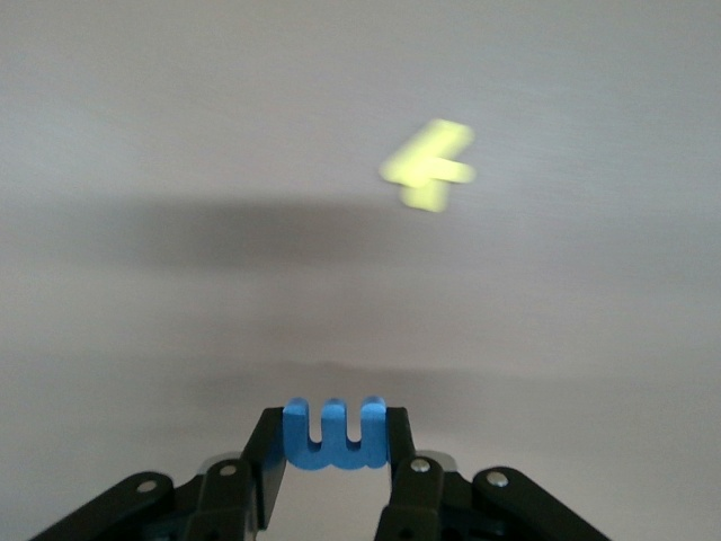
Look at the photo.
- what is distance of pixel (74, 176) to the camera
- ~19.0 cm
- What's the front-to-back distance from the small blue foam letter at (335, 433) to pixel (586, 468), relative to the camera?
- ~6.2 cm
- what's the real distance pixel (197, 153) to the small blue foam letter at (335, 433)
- ~12.9 cm
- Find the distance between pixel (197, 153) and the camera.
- ~18.7 cm
